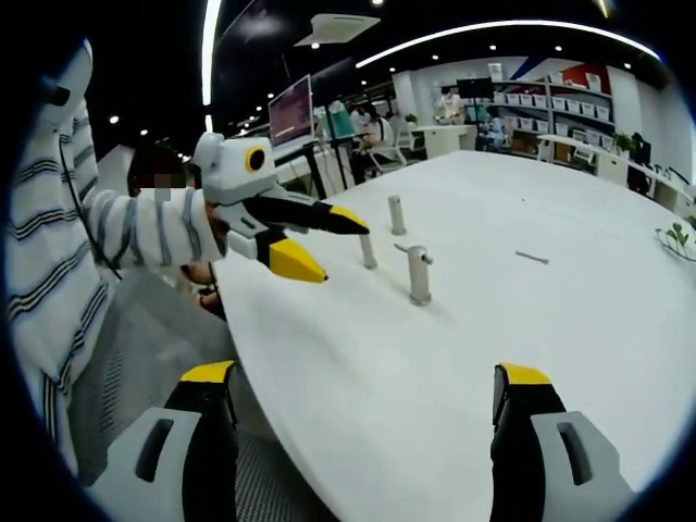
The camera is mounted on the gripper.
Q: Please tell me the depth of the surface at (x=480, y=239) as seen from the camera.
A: approx. 0.322 metres
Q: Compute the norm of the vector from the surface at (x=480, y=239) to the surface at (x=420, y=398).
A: approx. 0.260 metres
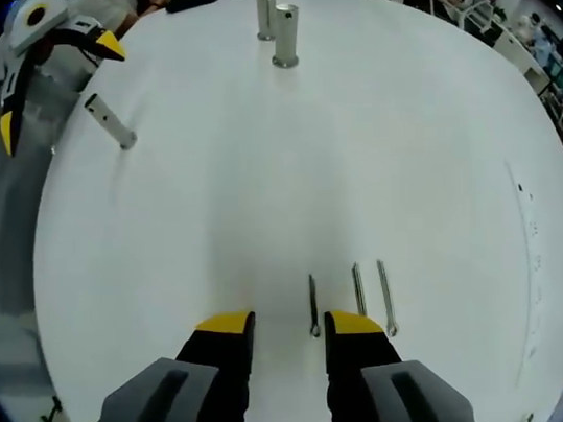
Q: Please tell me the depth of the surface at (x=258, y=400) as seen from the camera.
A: approx. 0.103 metres
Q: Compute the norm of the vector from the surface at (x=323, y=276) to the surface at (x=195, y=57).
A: approx. 0.254 metres
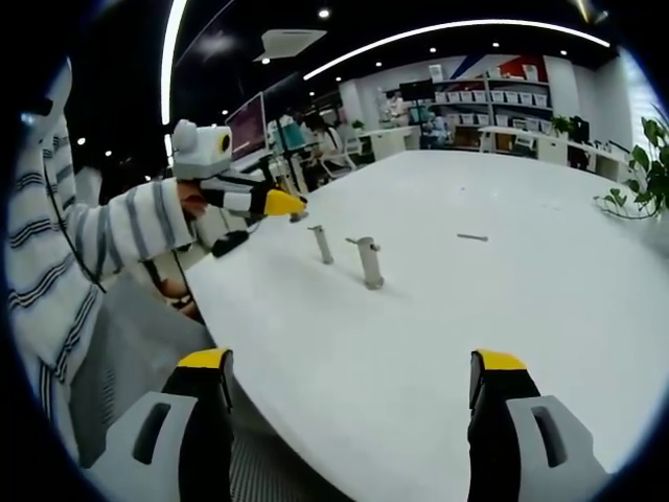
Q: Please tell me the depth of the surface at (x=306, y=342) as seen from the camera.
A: approx. 0.228 metres
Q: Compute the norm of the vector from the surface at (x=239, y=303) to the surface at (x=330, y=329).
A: approx. 0.167 metres
